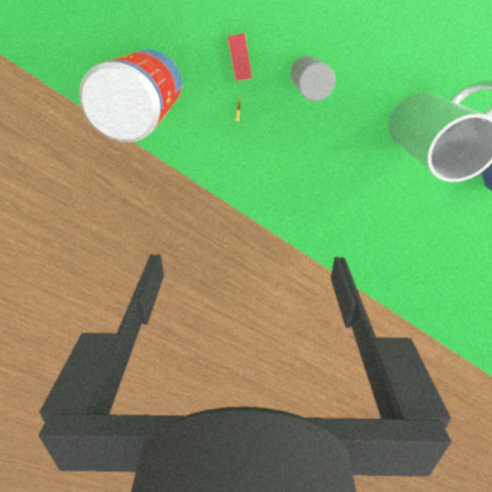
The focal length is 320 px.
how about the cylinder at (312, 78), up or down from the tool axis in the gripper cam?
up
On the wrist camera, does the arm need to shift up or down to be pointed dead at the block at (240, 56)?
up
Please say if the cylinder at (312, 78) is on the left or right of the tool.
right
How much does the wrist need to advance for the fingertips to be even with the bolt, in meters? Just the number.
0.270
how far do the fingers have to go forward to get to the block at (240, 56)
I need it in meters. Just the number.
0.265
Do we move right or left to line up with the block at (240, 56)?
left
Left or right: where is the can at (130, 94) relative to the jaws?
left
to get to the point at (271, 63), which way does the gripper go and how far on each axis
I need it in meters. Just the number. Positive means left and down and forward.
-0.024, -0.059, 0.276
